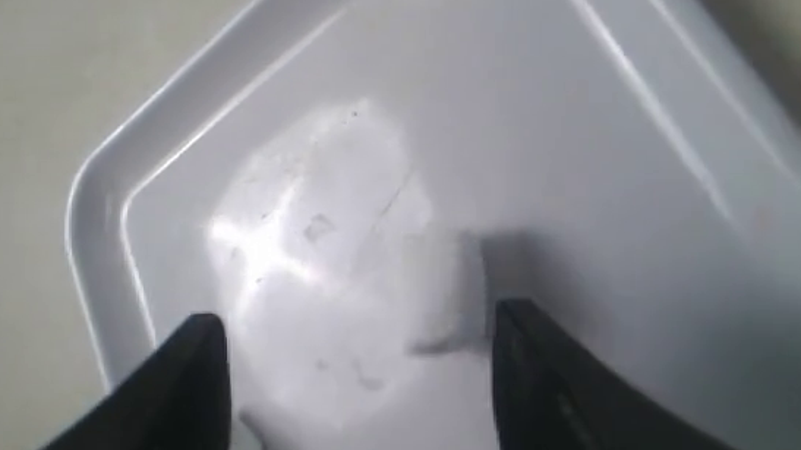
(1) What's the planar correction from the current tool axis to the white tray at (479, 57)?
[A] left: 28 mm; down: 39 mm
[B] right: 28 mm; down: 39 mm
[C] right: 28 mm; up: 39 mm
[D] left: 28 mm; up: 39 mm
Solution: [C] right: 28 mm; up: 39 mm
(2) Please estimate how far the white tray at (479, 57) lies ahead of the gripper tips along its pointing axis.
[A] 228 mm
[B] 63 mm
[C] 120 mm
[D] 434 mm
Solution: [B] 63 mm
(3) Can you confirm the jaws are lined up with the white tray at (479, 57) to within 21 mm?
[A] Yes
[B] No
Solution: [B] No
